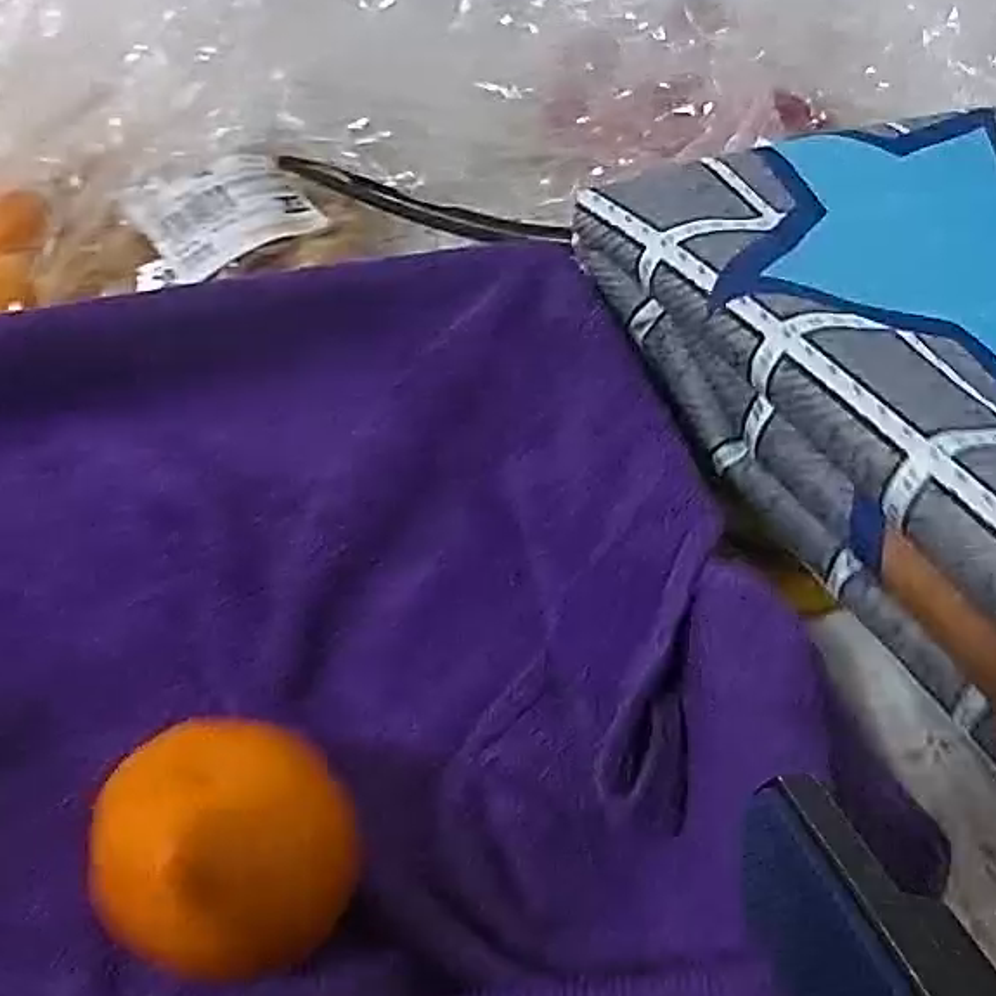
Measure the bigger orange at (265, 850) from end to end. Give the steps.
Real span ≈ 4.2 cm
Opposite edges: (89, 850), (361, 850)
Span in pixels = 361 − 89 = 272 px
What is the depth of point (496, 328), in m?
0.263
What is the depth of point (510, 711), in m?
0.196
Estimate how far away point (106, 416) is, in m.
0.285
